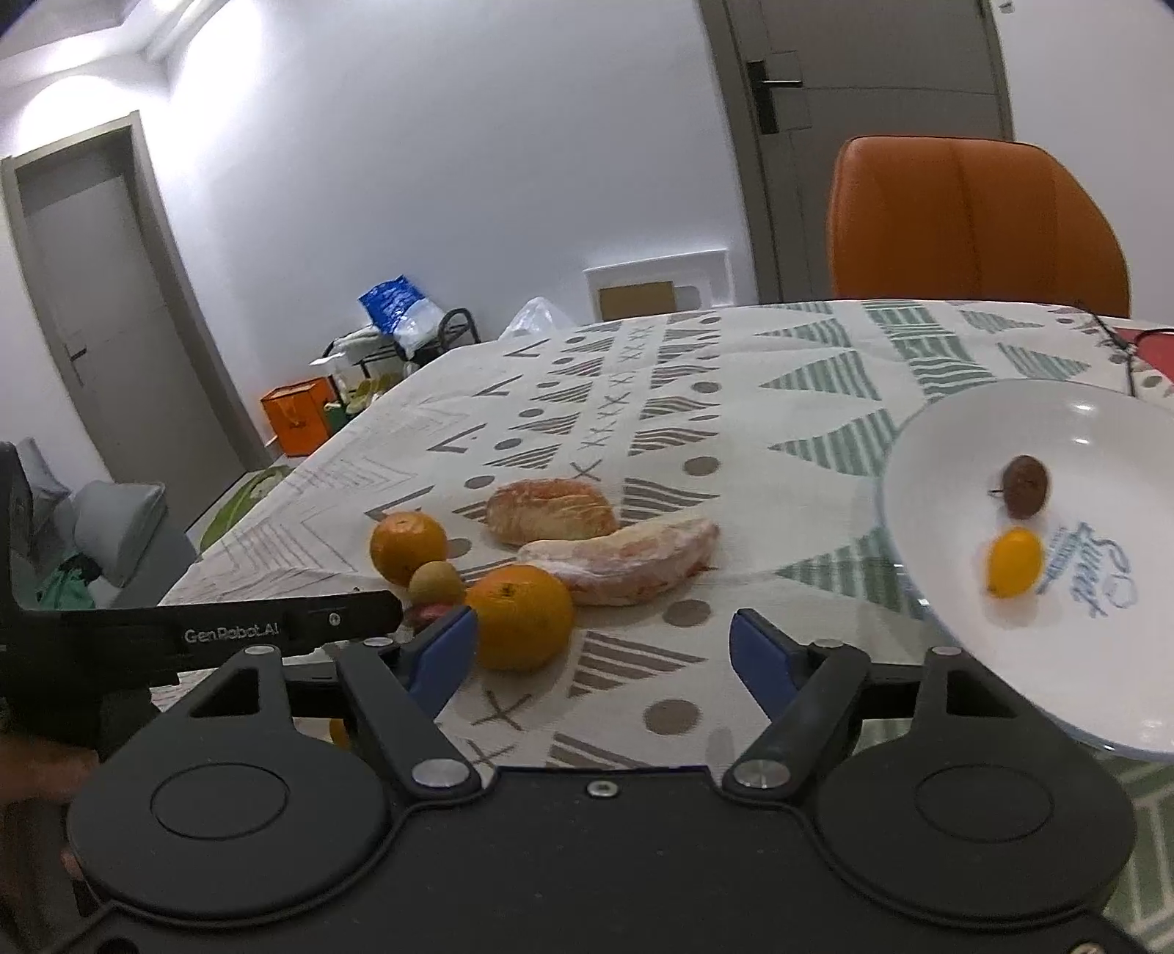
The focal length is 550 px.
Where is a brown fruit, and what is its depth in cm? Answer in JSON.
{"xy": [1025, 478], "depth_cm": 17.8}
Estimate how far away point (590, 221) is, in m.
1.583
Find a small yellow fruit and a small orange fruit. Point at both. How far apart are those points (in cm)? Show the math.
Small yellow fruit: pixel (1017, 555), depth ≈ 15.2 cm
Small orange fruit: pixel (523, 607), depth ≈ 18.8 cm
Offset across the image ≈ 17.5 cm
Depth offset = 18.8 - 15.2 = 3.6 cm
Distance = √(offset across the image² + depth offset²) = √(17.5² + 3.6²) = 17.9 cm
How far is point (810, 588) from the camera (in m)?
0.198
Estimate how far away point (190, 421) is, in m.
2.112
